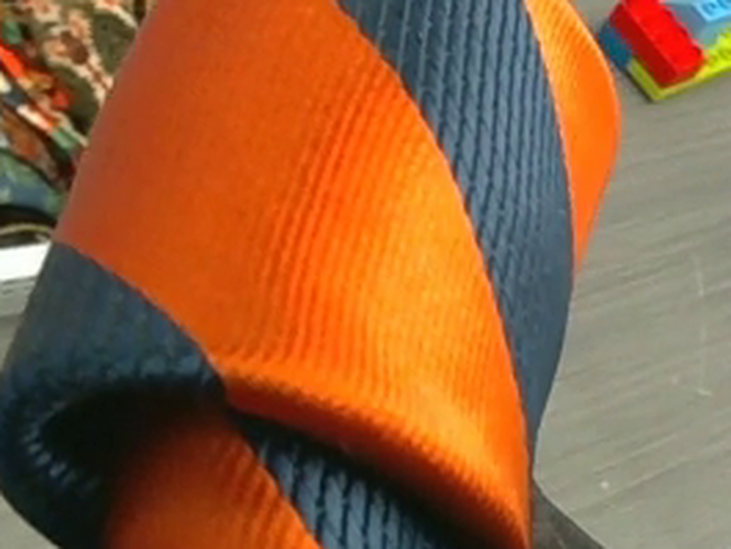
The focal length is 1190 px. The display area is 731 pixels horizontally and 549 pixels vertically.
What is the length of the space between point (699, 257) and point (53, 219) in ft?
1.292

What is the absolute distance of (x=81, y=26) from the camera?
0.567 meters

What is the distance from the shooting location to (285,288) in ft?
0.219

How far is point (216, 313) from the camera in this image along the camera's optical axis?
6.6 cm

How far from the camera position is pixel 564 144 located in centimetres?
8.5

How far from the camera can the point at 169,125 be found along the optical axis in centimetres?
7.4

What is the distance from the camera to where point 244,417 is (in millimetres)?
68

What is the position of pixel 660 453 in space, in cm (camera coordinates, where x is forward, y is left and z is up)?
(64.0, -16.1, -9.7)

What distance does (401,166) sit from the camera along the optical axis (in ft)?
0.234

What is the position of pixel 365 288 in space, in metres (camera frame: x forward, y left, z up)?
(0.068, 0.000, -0.001)

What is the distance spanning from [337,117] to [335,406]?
0.018m

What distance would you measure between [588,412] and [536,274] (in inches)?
22.76

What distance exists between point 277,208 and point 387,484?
0.056ft

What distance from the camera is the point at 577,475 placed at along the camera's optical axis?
0.617m

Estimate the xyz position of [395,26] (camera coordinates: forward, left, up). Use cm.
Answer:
(7.5, -0.2, 1.6)

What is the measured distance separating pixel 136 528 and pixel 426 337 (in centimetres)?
2.0

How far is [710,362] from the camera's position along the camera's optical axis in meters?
0.686
